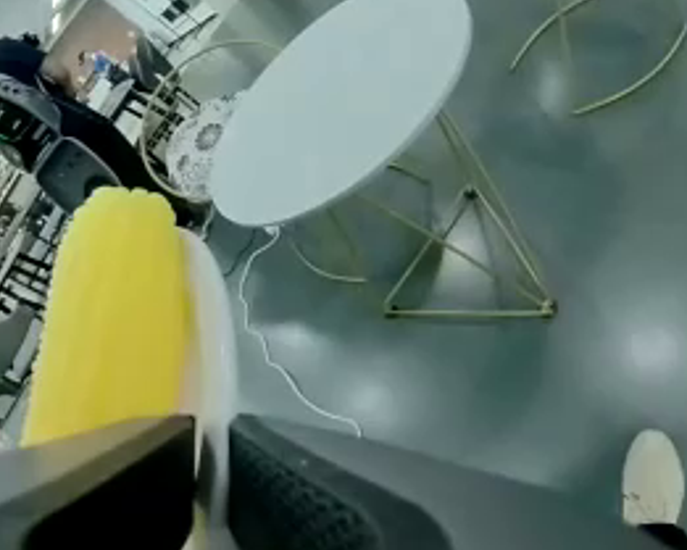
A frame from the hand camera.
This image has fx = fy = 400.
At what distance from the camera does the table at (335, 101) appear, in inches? The camera sees the table at (335, 101) at a depth of 21.7 inches.
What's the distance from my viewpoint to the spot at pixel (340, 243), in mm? The camera is separated from the spot at pixel (340, 243) by 1360 millimeters.
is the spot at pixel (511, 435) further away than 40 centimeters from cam yep
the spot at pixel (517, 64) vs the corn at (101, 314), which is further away Given the spot at pixel (517, 64) and the corn at (101, 314), the farther one from the lens is the spot at pixel (517, 64).
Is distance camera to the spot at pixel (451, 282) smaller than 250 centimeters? yep
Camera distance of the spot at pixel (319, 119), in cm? The spot at pixel (319, 119) has a depth from the camera of 55.4 centimeters.
